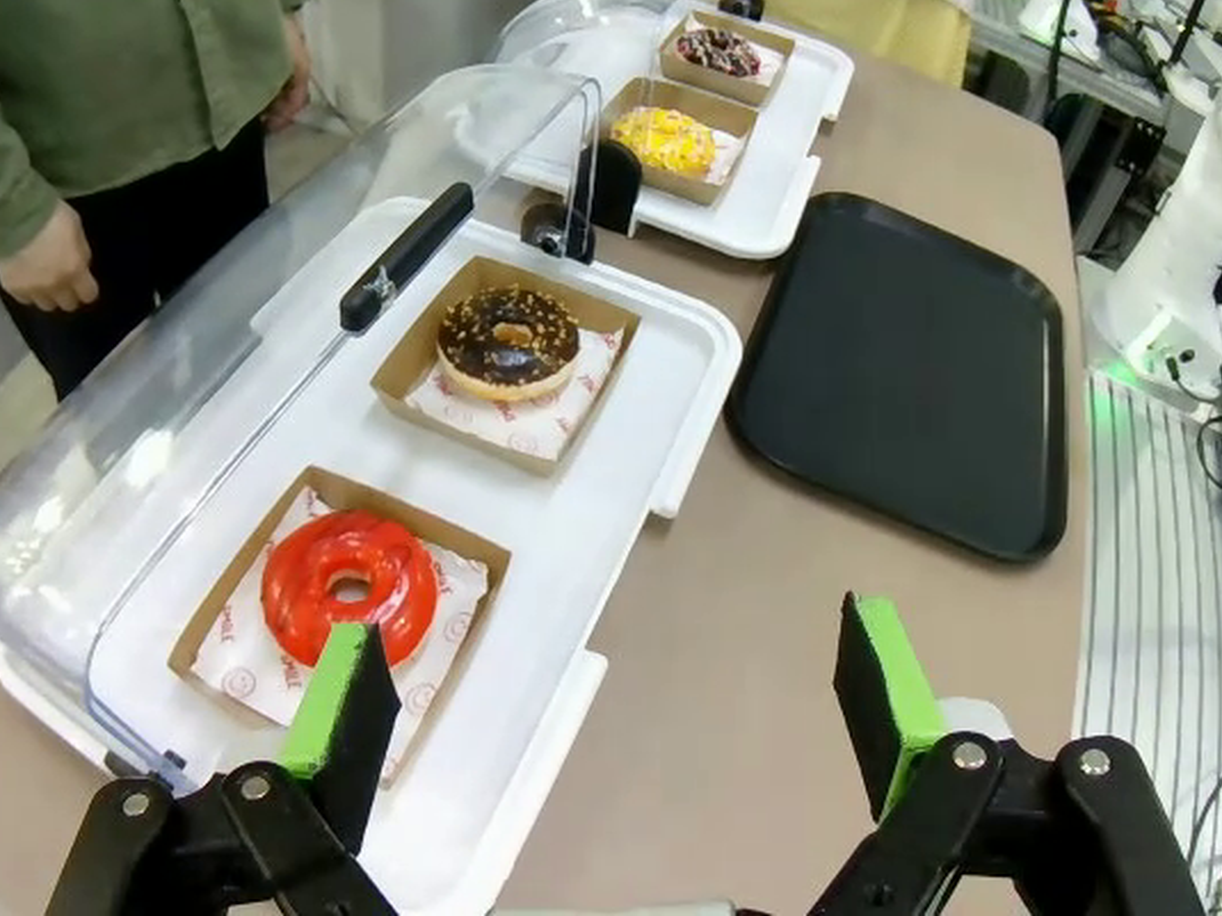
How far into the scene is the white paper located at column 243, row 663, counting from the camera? about 15.8 in
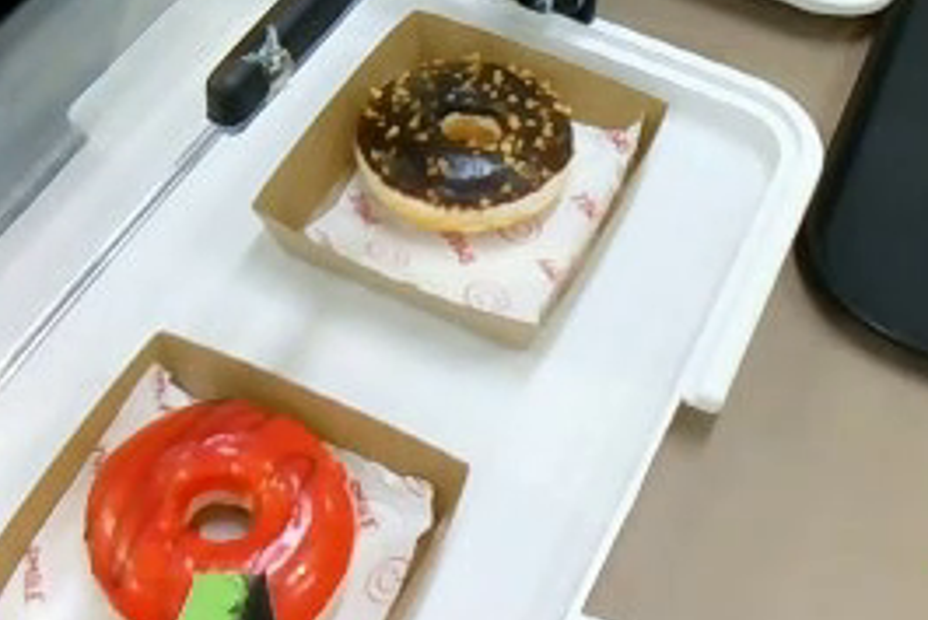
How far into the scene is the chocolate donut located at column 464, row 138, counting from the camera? about 21.3 in
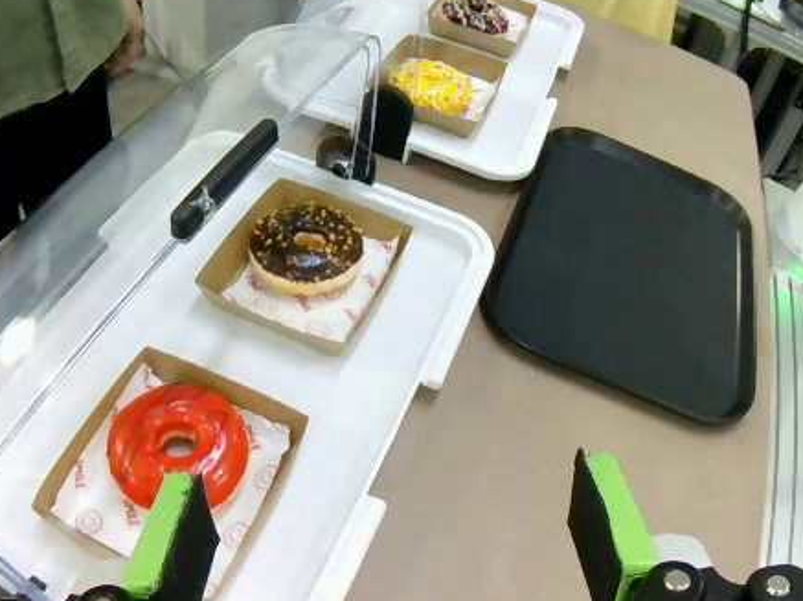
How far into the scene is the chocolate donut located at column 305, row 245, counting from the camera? about 21.3 in
